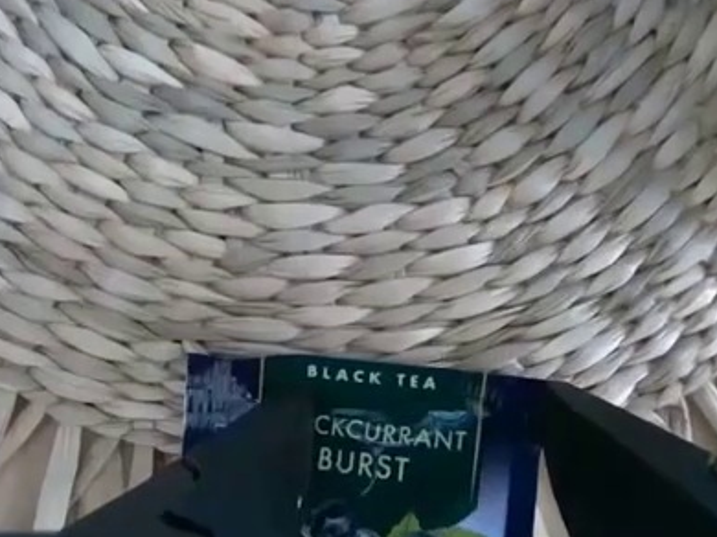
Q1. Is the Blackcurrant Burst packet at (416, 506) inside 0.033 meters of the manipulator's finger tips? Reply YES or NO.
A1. YES

